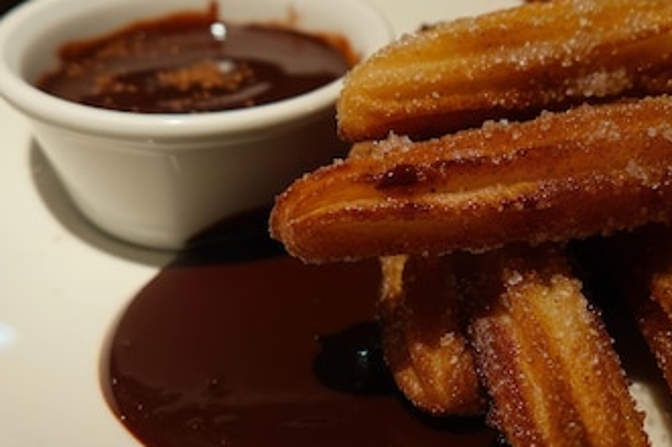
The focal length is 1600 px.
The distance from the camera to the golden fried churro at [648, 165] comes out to 259 mm.
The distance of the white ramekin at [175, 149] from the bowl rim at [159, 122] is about 8 mm.
